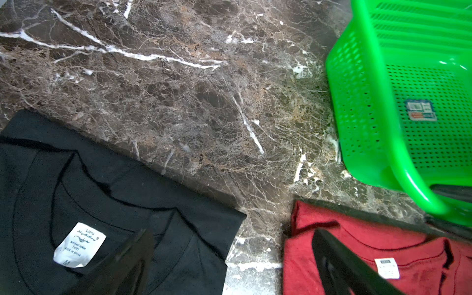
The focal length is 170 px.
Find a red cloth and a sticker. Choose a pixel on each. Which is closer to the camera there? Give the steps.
Red cloth: at (428, 259), depth ~ 20.6 cm
Sticker: at (74, 253), depth ~ 15.2 cm
Compare the depths: 15.2 < 20.6
Answer: sticker
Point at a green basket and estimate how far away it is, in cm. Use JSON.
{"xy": [399, 63], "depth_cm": 27.4}
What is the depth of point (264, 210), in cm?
20.4
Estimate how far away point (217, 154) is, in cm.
21.0
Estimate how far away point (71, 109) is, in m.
0.195
